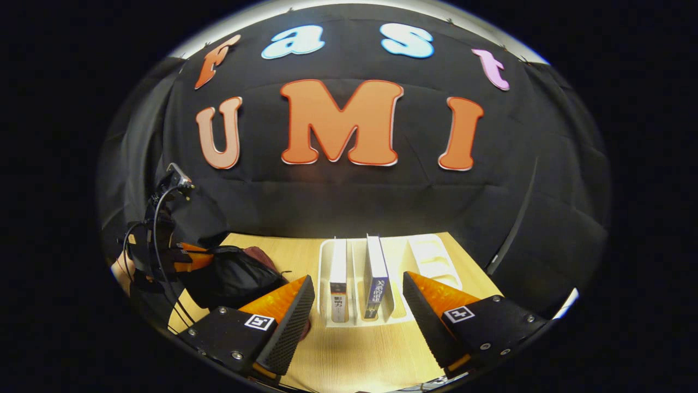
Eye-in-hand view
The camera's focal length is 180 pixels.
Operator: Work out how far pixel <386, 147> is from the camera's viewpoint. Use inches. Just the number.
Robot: 19.7
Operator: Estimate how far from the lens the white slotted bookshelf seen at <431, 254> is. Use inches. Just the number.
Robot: 17.0
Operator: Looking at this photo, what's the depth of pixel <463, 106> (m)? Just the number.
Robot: 0.405
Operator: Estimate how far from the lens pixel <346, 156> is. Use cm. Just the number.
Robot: 51.7
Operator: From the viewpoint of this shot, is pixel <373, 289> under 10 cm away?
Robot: No.
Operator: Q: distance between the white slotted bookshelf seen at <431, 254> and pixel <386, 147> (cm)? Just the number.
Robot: 37.9
